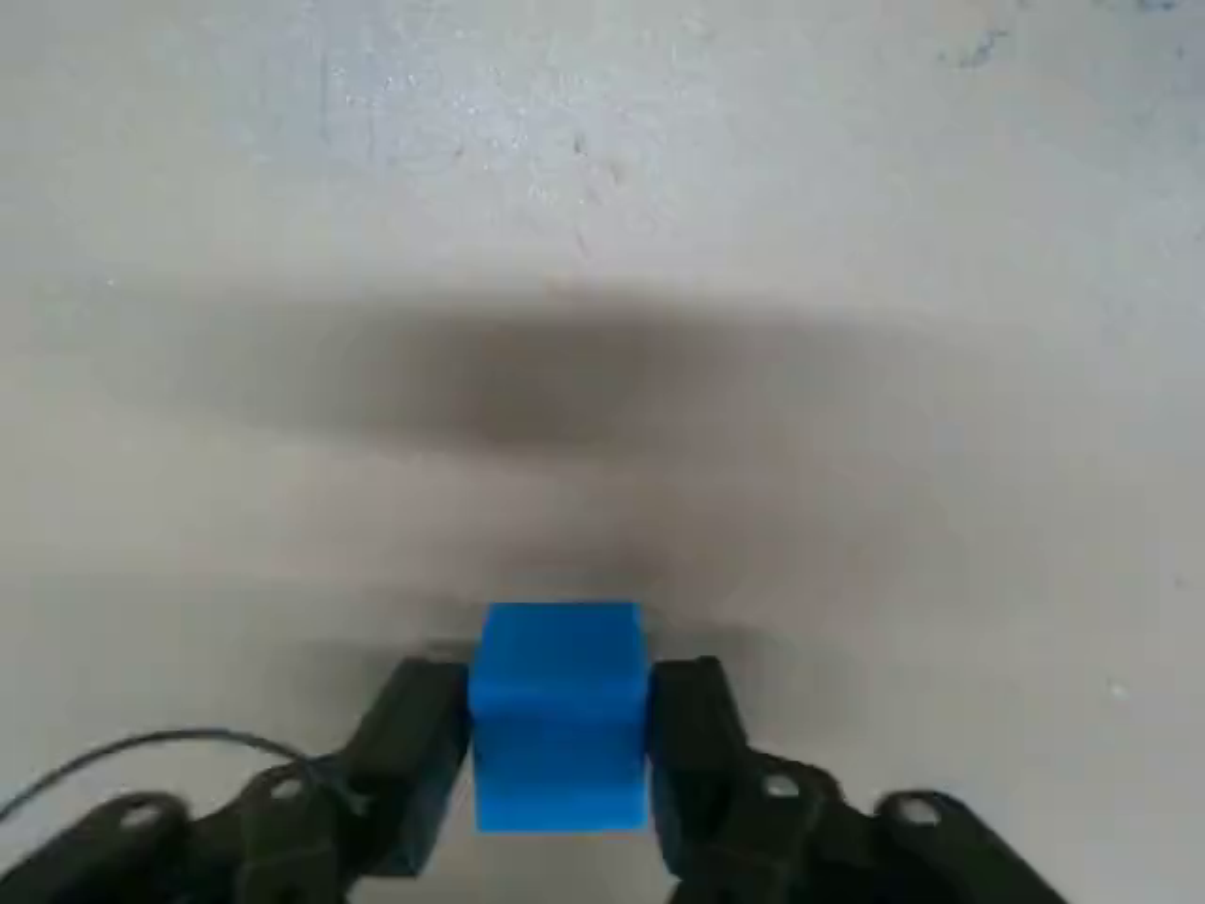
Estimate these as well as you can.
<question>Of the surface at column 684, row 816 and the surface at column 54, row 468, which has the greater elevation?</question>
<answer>the surface at column 684, row 816</answer>
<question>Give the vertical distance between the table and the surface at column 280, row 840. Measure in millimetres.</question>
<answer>83 mm</answer>
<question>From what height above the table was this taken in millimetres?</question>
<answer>155 mm</answer>
